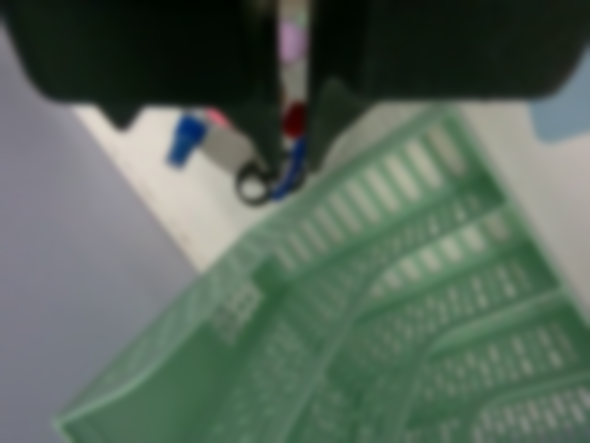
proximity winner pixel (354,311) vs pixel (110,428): pixel (110,428)
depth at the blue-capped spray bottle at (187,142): 28.4 cm
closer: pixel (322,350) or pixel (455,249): pixel (322,350)
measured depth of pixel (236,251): 33.5 cm
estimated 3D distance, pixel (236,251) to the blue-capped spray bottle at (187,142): 10.8 cm
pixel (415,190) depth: 36.1 cm
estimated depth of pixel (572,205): 32.6 cm
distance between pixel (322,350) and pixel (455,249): 19.9 cm
